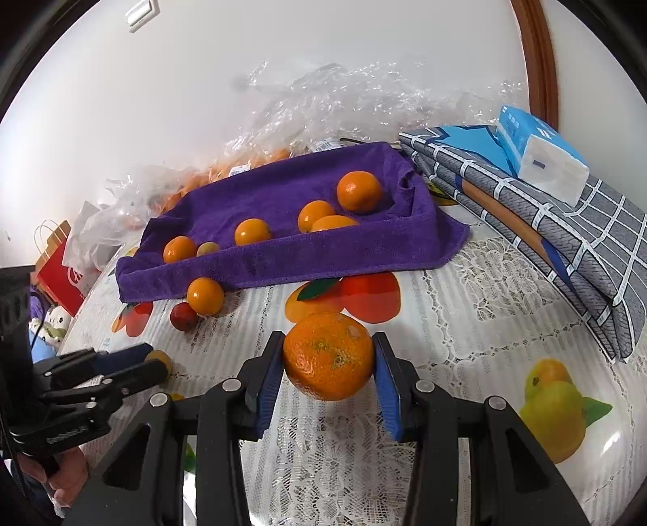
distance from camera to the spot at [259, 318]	181 mm.
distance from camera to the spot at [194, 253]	247 mm.
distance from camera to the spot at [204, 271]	195 mm.
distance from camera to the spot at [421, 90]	325 mm.
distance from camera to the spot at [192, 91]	354 mm.
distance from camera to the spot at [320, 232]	176 mm.
